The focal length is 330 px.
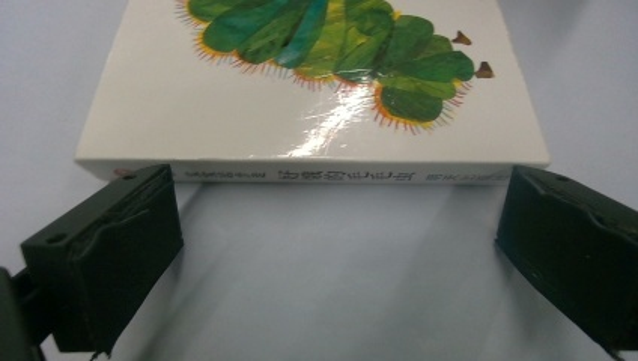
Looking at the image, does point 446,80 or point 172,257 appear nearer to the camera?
point 172,257

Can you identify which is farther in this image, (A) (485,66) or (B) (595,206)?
(A) (485,66)

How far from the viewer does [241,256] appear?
0.095 metres

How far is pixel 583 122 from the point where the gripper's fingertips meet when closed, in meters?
0.088

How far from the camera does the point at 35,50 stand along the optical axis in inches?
4.88

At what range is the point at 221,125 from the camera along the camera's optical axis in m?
0.094

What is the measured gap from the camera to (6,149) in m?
0.108

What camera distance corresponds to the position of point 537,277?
75 millimetres

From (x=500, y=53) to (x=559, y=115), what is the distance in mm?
33

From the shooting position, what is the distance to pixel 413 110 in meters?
0.097

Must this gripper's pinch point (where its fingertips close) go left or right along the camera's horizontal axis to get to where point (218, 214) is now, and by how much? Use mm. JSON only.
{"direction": "left", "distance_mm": 40}

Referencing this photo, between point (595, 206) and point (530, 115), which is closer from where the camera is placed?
point (595, 206)

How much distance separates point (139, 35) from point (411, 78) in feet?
0.281

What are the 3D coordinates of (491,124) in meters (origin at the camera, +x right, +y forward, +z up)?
(0.051, 0.096, 0.017)

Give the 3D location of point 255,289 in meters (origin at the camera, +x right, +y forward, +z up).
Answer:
(-0.018, 0.092, -0.031)

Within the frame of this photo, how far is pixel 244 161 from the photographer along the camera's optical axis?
3.60 inches

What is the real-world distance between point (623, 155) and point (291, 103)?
0.113 m

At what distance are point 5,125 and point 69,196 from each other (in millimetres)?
39

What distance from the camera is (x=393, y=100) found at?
3.88 inches

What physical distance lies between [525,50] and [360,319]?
0.391 feet

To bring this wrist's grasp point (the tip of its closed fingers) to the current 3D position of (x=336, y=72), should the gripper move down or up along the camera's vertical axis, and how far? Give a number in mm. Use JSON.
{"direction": "up", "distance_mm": 41}

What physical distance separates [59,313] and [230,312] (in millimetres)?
43

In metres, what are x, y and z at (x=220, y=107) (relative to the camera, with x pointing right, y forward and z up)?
(-0.029, 0.097, 0.022)

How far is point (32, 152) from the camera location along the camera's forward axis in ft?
0.353

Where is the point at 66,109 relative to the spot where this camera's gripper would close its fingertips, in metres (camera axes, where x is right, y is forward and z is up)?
(-0.099, 0.001, 0.033)
